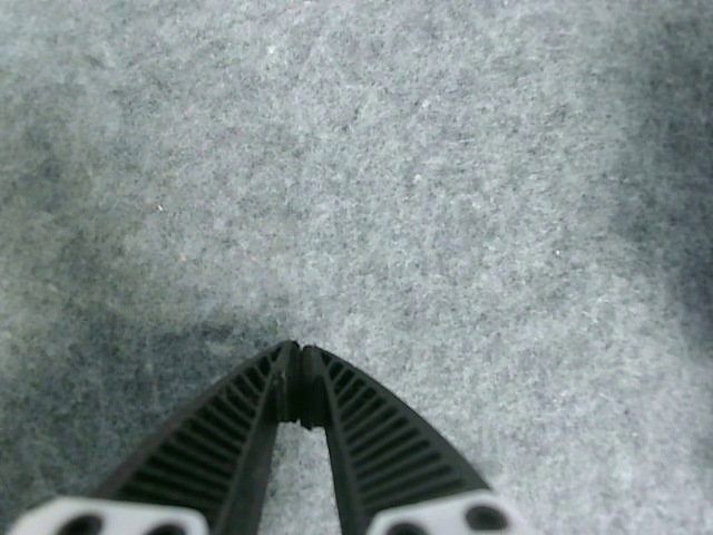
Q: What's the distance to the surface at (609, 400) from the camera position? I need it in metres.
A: I'd say 0.139 m.
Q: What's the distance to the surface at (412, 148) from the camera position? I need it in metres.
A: I'd say 0.153 m.
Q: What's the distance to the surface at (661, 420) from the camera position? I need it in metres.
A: I'd say 0.137 m.
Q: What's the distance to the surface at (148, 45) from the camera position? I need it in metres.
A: I'd say 0.161 m.
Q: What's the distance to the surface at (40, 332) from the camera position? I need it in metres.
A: I'd say 0.145 m.
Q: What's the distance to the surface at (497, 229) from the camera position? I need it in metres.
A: I'd say 0.148 m.
